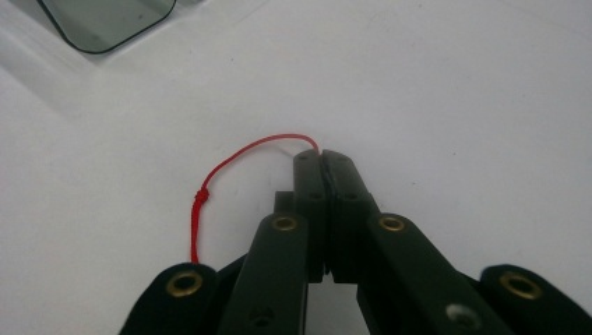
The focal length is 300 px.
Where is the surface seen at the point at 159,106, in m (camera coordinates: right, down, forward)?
(-0.059, -0.026, 0.132)

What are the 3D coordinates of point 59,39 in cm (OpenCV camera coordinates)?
(-11.4, -6.2, 14.6)

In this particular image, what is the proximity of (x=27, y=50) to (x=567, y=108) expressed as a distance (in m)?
0.27

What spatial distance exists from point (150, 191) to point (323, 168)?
6.6 cm

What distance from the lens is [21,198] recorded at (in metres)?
0.11

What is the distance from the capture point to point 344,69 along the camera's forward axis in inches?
6.05

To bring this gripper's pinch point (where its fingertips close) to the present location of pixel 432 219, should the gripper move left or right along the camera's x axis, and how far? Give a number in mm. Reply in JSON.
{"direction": "right", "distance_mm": 45}

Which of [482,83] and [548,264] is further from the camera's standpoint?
[482,83]

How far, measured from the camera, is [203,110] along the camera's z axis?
0.436 ft

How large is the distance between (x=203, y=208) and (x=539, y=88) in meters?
0.18

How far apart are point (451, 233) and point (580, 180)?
7.2 cm

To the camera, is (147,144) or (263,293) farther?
(147,144)

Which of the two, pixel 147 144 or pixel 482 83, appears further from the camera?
pixel 482 83

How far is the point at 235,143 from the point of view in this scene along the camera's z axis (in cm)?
12.6

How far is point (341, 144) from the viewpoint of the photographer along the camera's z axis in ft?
0.43

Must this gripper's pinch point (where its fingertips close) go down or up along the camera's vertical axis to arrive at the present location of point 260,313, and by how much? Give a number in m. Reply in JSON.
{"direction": "down", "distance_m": 0.017}

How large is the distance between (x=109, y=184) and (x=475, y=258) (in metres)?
0.14

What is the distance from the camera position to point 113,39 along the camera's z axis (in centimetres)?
14.5

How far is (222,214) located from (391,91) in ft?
0.33

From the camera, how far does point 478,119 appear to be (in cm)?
14.6

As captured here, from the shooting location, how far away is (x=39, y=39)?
0.14 meters

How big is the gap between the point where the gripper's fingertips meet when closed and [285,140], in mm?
28

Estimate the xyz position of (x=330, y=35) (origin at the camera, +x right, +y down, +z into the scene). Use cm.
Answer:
(1.9, -7.2, 16.5)

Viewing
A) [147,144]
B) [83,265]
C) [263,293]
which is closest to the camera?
[263,293]

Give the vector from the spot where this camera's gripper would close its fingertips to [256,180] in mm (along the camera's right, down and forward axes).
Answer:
(-24, -1, 7)

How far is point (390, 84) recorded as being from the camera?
15.2cm

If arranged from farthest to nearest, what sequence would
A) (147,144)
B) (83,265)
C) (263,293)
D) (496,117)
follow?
1. (496,117)
2. (147,144)
3. (83,265)
4. (263,293)
